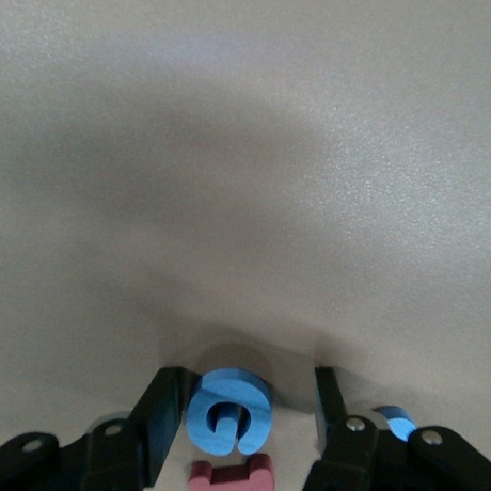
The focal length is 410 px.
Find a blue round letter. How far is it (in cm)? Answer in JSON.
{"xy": [230, 421], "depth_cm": 14.9}
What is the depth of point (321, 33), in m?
0.13
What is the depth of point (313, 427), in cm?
15.8
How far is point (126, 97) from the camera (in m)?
0.14
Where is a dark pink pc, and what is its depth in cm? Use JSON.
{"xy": [234, 474], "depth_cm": 15.7}
